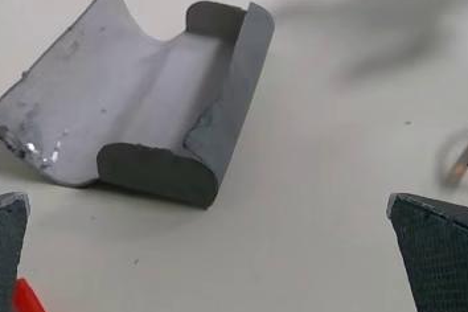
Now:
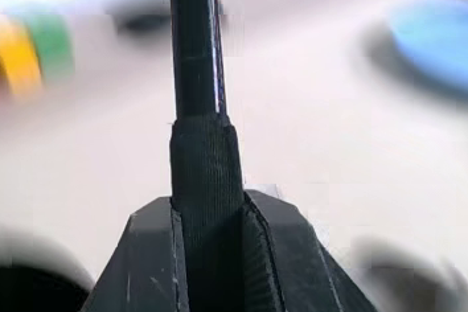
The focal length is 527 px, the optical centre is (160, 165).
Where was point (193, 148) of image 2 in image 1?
moved
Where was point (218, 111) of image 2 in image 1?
moved
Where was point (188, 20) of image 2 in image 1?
moved
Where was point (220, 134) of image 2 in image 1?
moved
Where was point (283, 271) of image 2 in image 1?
on the gripper
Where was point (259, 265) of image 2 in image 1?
on the gripper
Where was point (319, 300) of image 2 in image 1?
on the gripper
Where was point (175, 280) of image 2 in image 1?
on the gripper
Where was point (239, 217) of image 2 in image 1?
on the gripper
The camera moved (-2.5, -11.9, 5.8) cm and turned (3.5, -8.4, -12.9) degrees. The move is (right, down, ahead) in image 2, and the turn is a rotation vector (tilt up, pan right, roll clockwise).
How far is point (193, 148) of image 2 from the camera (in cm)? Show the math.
Match in image 1: it moved, so can't triangulate
Depth by eye ≈ 9.7 cm
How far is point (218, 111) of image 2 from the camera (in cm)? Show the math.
Match in image 1: it moved, so can't triangulate
Depth by eye ≈ 9.9 cm
